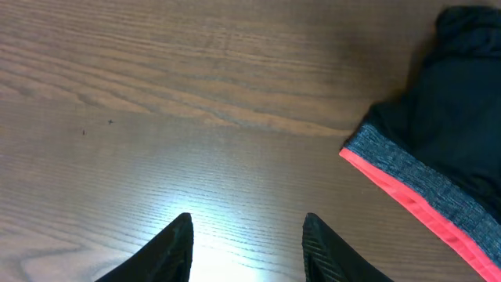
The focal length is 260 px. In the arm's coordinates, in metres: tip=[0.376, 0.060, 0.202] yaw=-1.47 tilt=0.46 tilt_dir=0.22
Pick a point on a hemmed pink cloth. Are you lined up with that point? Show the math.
Hemmed pink cloth: pixel (442, 227)
Spot straight below the gripper: (259, 173)
Offset right in the image ≈ 0.207 m
Offset up in the image ≈ -0.057 m
Image right, in the arm's axes = (cos(yaw), sin(yaw)) = (cos(-1.47), sin(-1.47)) = (0.101, -0.995)
Image up, in the arm's axes = (-sin(yaw), cos(yaw)) = (0.995, 0.101)
Move = offset right * image right + offset up * image up = 0.207 * (0.101, -0.995) + (-0.057) * (0.995, 0.101) = (-0.036, -0.212) m
Goal = tip + move = (0.376, 0.060) + (-0.036, -0.212) = (0.340, -0.152) m
Distance to move = sqrt((-0.036)^2 + (-0.212)^2) = 0.215 m
Lined up (within 0.02 m)? 0.215 >= 0.02, so no
